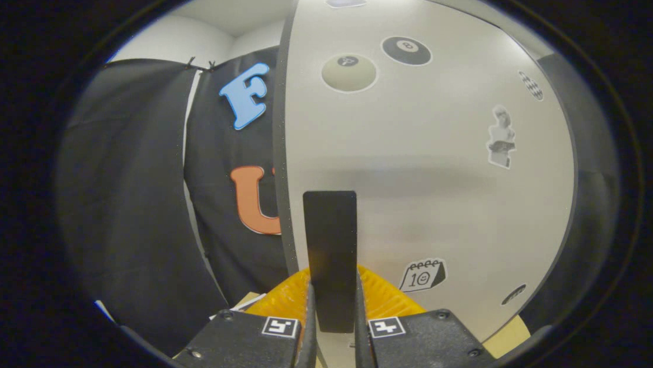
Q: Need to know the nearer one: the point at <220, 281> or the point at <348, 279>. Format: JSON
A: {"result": "point at <348, 279>"}
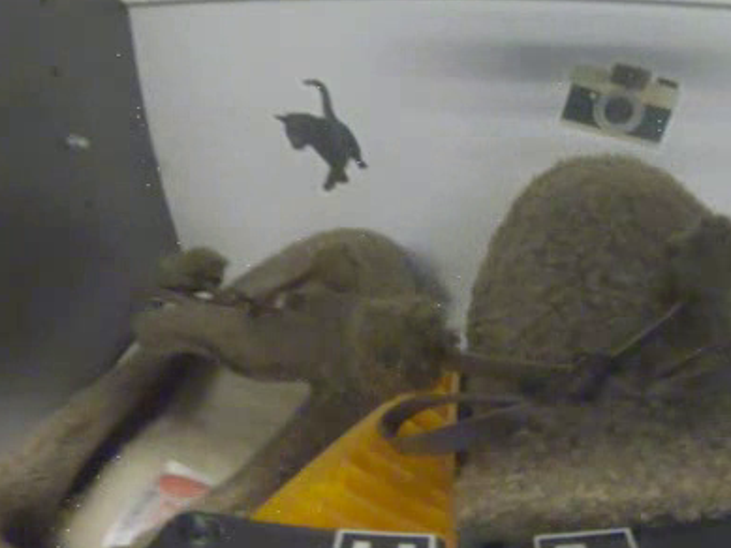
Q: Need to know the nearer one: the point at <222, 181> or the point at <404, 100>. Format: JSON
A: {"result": "point at <404, 100>"}
